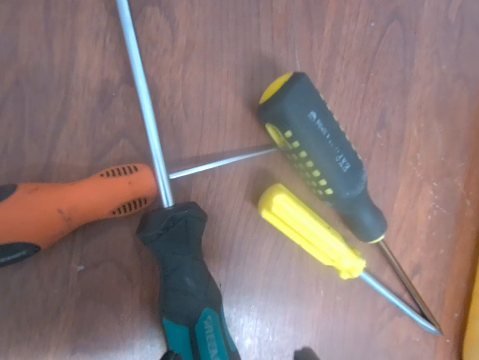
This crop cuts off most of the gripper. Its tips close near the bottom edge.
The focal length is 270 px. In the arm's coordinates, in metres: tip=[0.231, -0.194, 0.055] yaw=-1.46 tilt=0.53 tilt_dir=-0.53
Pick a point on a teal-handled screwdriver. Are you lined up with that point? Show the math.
Teal-handled screwdriver: pixel (194, 311)
Where the gripper would land: (226, 333)
Gap right in the image ~ -0.013 m
Gap up in the image ~ 0.010 m
Image right, in the arm's axes = (cos(yaw), sin(yaw)) = (cos(-1.46), sin(-1.46)) = (0.111, -0.994)
Image up, in the arm's axes = (-sin(yaw), cos(yaw)) = (0.994, 0.111)
Move = gap right * image right + gap up * image up = -0.013 * (0.111, -0.994) + 0.010 * (0.994, 0.111) = (0.008, 0.014) m
Goal = tip + move = (0.231, -0.194) + (0.008, 0.014) = (0.239, -0.180) m
Distance to move = sqrt(0.008**2 + 0.014**2) = 0.016 m
Lined up (within 0.02 m)? 0.016 < 0.02, so yes
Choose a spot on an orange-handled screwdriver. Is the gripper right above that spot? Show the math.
Orange-handled screwdriver: pixel (27, 224)
Where the gripper would land: (226, 333)
Gap right in the image ~ -0.068 m
Gap up in the image ~ 0.045 m
Image right, in the arm's axes = (cos(yaw), sin(yaw)) = (cos(-1.46), sin(-1.46)) = (0.111, -0.994)
Image up, in the arm's axes = (-sin(yaw), cos(yaw)) = (0.994, 0.111)
Move = gap right * image right + gap up * image up = -0.068 * (0.111, -0.994) + 0.045 * (0.994, 0.111) = (0.037, 0.073) m
Goal = tip + move = (0.231, -0.194) + (0.037, 0.073) = (0.268, -0.121) m
Distance to move = sqrt(0.037**2 + 0.073**2) = 0.082 m
Lined up (within 0.02 m)? 0.082 >= 0.02, so no
